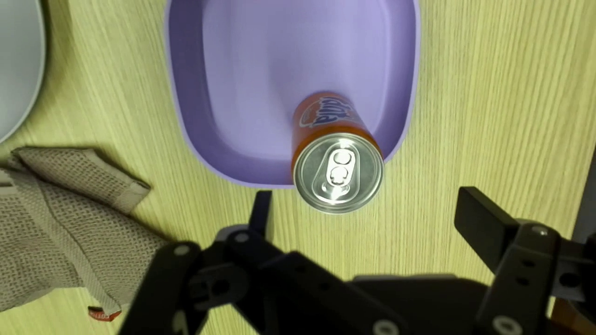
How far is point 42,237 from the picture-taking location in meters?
0.315

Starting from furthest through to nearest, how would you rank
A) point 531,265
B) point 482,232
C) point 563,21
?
point 563,21 > point 482,232 > point 531,265

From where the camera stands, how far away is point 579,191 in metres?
0.322

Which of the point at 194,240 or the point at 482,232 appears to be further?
the point at 194,240

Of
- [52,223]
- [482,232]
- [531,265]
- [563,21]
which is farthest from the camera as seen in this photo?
[52,223]

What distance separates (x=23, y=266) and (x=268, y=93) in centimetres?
28.4

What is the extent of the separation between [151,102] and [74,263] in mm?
176

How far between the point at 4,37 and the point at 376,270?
0.384 meters

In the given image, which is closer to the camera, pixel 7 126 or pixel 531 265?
pixel 531 265

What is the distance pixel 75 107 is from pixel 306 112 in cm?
20.3

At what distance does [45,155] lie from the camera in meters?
0.295

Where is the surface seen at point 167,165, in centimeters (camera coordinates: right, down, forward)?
(-12.1, -0.2, 31.0)

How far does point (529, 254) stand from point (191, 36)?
0.253 m

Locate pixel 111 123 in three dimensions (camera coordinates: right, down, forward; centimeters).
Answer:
(-16.3, -3.8, 29.5)

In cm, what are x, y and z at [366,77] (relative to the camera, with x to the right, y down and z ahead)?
(5.4, -7.5, 28.0)

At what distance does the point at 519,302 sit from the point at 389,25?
0.236 m

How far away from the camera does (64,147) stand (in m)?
0.303

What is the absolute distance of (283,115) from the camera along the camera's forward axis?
29.2 cm

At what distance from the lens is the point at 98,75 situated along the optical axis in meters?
0.279

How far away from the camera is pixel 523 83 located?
0.925 ft

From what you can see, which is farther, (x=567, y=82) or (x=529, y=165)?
(x=529, y=165)

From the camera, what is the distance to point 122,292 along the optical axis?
0.346 meters

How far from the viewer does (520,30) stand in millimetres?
266
